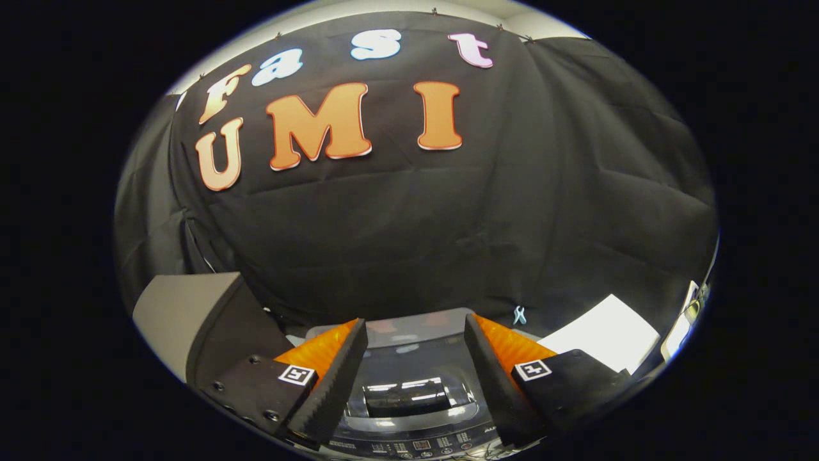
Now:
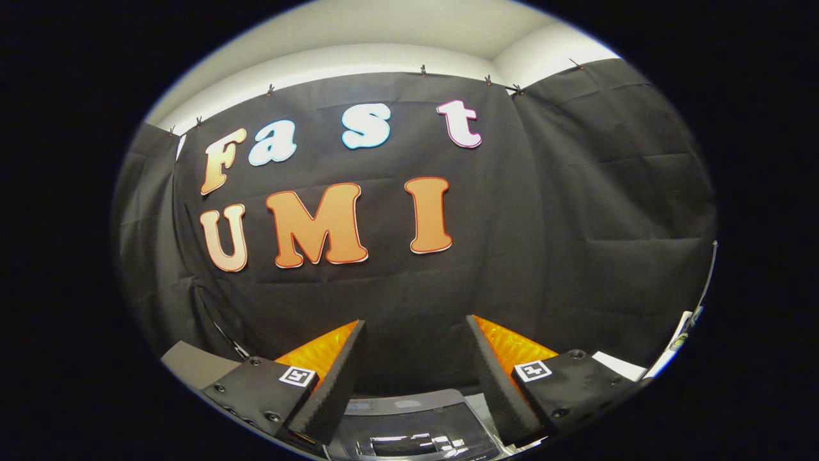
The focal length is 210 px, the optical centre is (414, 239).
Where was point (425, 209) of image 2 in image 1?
[434, 108]
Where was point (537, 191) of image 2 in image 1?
[548, 114]
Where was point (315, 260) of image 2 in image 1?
[313, 156]
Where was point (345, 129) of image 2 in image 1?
[354, 47]
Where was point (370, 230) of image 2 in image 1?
[376, 124]
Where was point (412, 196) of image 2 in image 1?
[421, 95]
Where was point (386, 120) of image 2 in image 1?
[397, 40]
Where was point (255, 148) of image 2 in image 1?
[259, 73]
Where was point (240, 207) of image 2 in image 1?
[239, 120]
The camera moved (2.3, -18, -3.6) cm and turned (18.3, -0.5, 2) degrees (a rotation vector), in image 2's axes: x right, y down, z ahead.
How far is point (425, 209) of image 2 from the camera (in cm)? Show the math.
Match in image 1: (434, 108)
Lens distortion: too large to triangulate
Estimated depth ≈ 76.8 cm
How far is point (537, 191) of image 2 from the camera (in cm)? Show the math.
Match in image 1: (548, 114)
Lens distortion: too large to triangulate
Estimated depth ≈ 81.3 cm
